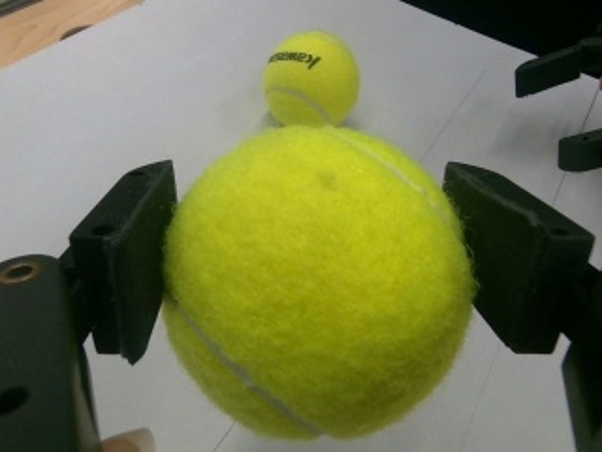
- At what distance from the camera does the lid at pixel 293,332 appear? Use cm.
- This photo doesn't show any lid.
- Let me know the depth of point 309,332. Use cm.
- Roughly 7.6 centimeters.
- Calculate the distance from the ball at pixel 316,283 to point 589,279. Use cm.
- Approximately 5.3 centimeters.
